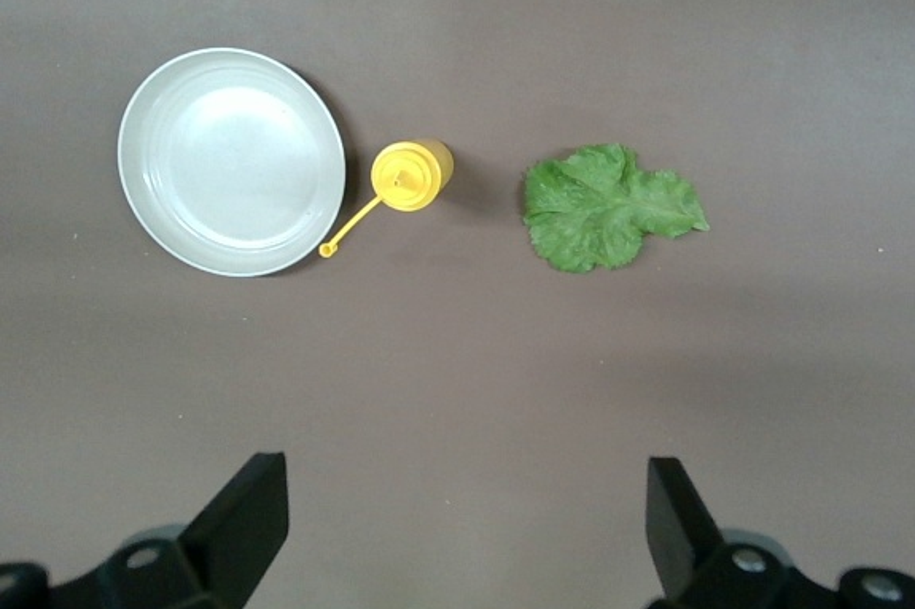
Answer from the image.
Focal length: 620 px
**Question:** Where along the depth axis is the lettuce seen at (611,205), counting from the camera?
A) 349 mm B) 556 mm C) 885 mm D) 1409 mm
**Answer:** B) 556 mm

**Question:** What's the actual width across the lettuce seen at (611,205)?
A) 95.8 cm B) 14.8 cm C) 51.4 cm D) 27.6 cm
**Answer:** B) 14.8 cm

